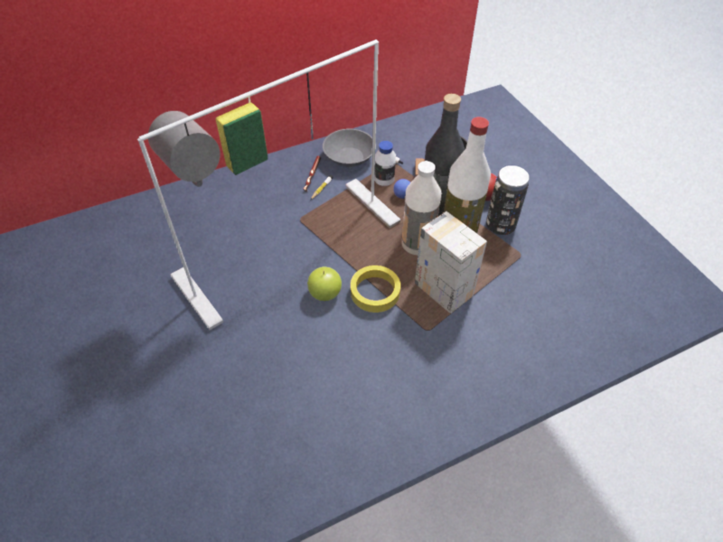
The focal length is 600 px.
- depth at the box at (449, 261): 1.07 meters
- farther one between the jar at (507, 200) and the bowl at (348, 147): the bowl
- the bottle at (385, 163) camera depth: 1.33 meters
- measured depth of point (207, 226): 1.30 meters
